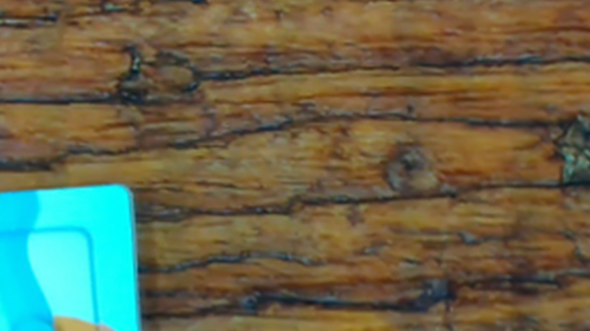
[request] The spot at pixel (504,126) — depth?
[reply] 0.305 m
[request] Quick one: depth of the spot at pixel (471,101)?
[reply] 0.306 m
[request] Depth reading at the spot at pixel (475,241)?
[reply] 0.306 m
